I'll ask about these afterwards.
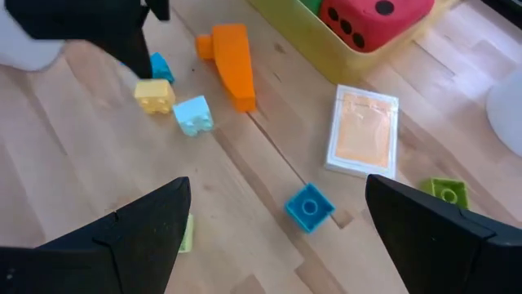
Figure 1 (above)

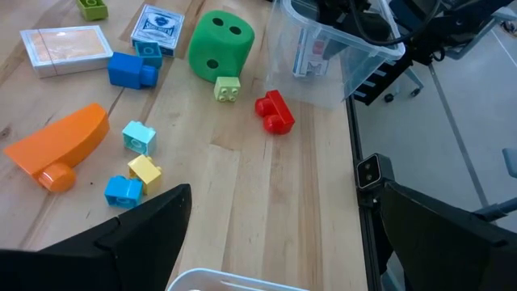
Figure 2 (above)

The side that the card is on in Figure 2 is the left.
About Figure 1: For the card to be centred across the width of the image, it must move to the left.
